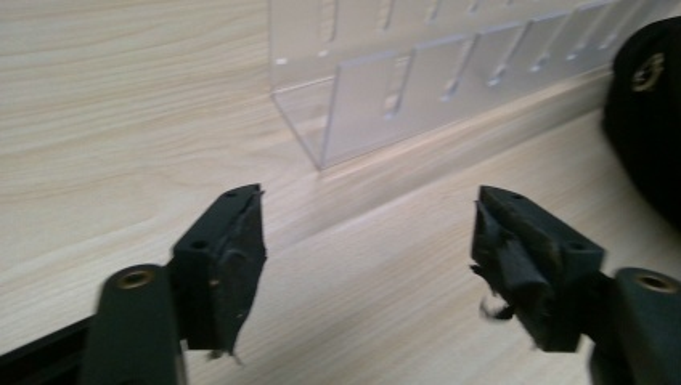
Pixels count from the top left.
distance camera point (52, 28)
225 millimeters
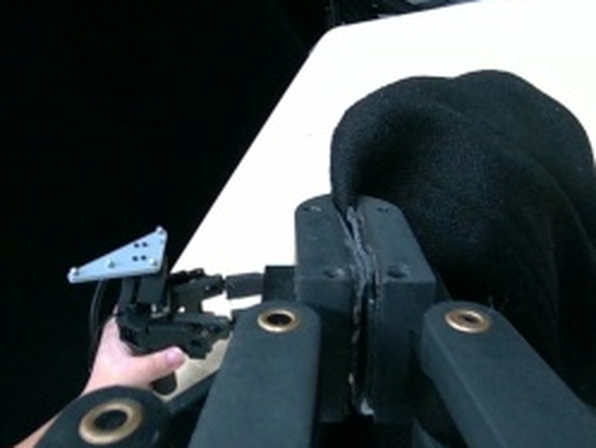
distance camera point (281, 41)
1695 millimeters
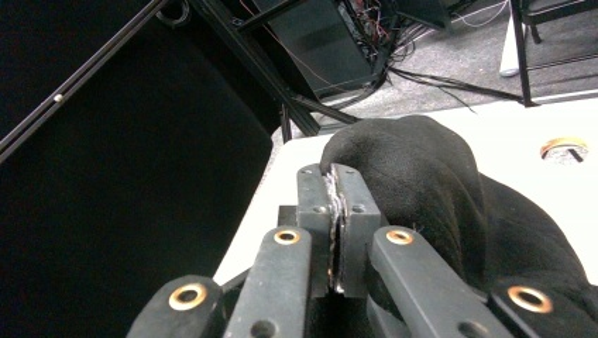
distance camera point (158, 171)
1244 millimeters
